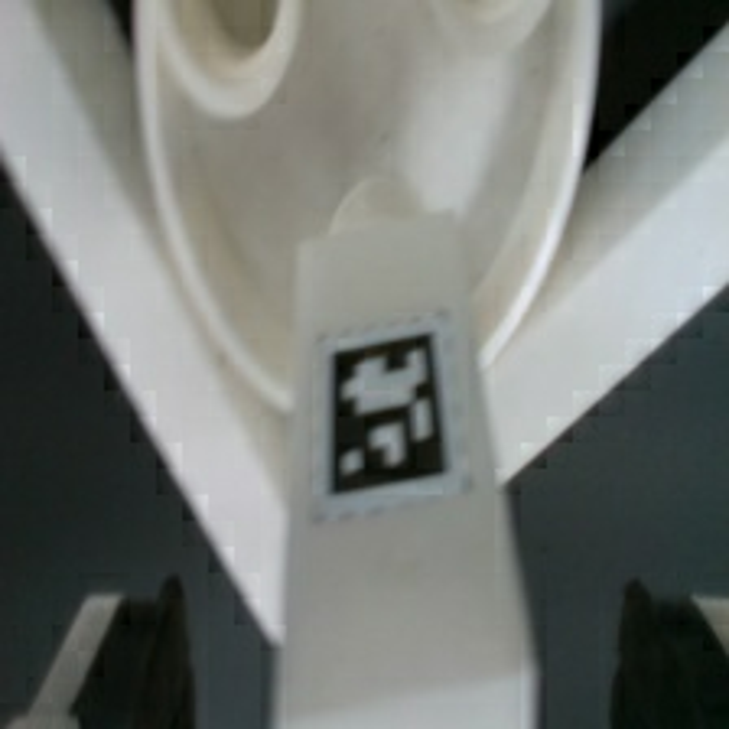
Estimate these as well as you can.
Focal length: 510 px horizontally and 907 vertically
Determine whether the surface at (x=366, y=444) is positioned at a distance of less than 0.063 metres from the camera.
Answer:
nope
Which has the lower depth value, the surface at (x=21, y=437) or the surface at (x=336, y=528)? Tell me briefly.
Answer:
I'd say the surface at (x=336, y=528).
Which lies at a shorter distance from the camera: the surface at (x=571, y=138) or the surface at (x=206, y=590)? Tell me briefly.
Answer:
The surface at (x=571, y=138) is in front.
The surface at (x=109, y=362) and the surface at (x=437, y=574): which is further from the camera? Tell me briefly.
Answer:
The surface at (x=109, y=362) lies farther out.
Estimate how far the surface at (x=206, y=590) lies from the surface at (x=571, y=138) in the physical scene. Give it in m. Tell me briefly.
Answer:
0.150 metres
